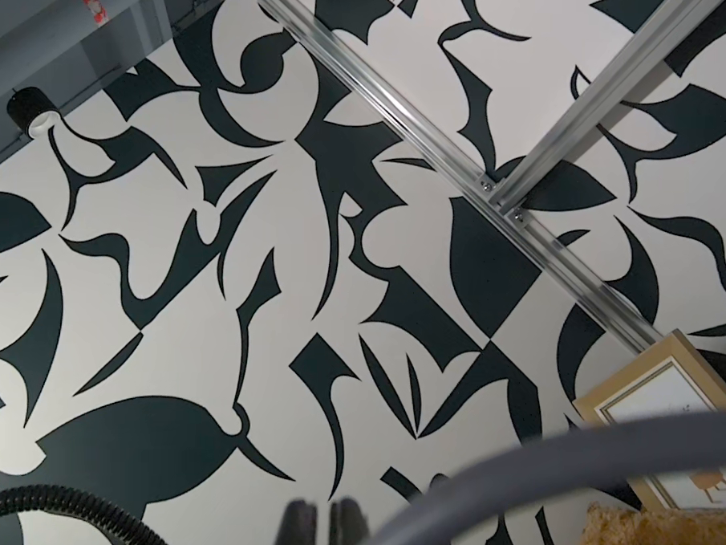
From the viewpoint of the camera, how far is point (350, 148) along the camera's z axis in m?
0.791

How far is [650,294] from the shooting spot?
722 mm

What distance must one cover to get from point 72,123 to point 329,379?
0.490 meters

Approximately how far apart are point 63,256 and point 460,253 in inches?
21.23

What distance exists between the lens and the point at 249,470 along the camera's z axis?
0.666 m

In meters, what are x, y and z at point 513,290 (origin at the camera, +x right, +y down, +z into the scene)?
(0.207, 0.020, 0.781)

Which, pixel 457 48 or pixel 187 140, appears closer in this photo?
pixel 457 48

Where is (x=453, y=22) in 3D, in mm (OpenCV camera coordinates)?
(105, -278, 620)

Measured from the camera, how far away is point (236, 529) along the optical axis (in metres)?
0.649

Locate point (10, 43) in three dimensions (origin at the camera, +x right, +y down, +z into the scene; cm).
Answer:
(-131.8, -79.8, 185.5)

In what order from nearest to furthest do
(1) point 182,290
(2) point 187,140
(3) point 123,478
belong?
(3) point 123,478, (1) point 182,290, (2) point 187,140

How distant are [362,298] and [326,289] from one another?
50 millimetres

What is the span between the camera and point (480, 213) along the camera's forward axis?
0.801 meters

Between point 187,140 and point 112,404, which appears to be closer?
point 112,404

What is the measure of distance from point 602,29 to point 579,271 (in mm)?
352

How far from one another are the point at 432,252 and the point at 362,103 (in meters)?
0.241

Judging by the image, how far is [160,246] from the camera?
0.708 m

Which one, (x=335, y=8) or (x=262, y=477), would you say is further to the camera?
(x=335, y=8)

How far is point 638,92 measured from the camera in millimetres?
531

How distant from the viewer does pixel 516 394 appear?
747 mm

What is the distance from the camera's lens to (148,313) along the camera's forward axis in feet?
2.247

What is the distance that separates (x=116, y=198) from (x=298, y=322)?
294 millimetres

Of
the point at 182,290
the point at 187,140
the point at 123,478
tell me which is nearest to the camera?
the point at 123,478
